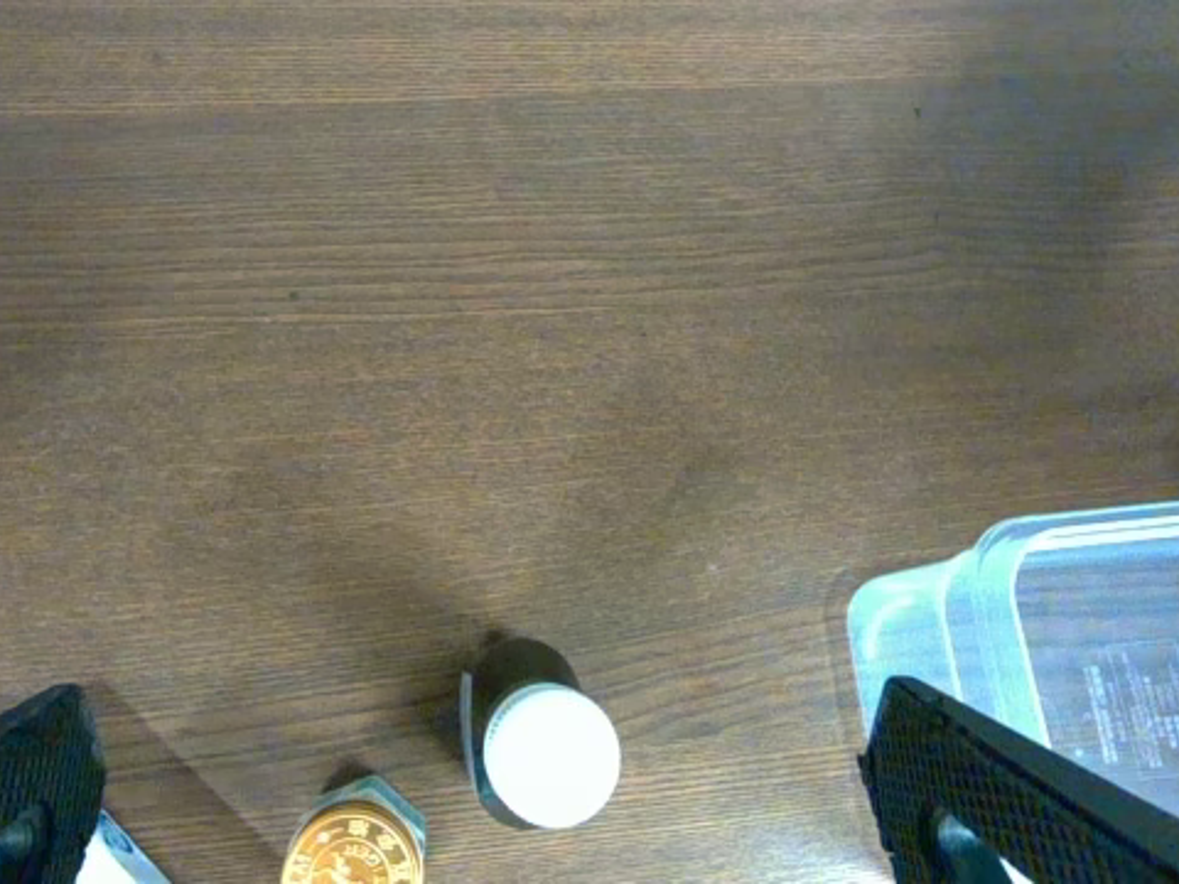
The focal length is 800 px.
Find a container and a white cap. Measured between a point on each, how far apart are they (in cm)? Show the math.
Container: at (1091, 627), depth: about 30.9 cm
White cap: at (551, 740), depth: about 18.0 cm
Difference in the image plane: about 22.2 cm
Depth difference = 30.9 - 18.0 = 12.9 cm
Distance = sqrt(difference in the image plane^2 + depth difference^2) = sqrt(22.2^2 + 12.9^2) = 25.7 cm
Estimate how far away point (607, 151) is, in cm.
35.2
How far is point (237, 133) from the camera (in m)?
0.341
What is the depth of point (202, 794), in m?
0.272
